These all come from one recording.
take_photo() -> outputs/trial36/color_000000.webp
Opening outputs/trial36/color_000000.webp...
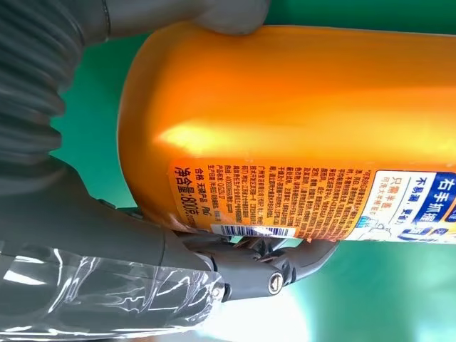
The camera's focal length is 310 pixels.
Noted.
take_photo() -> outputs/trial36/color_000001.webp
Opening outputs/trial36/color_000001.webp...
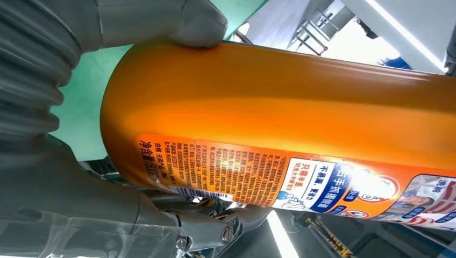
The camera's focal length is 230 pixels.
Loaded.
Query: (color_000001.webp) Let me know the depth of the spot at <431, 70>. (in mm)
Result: 1377 mm
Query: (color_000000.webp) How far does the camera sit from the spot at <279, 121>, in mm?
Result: 117 mm
